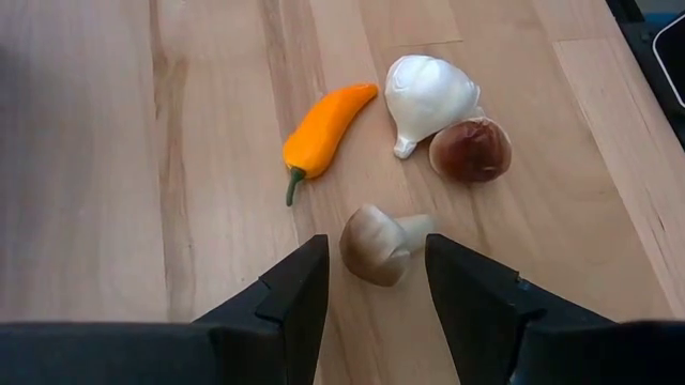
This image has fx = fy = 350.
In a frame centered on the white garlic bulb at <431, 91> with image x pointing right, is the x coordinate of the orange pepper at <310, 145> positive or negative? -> negative
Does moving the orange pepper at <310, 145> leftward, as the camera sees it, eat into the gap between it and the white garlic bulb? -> no
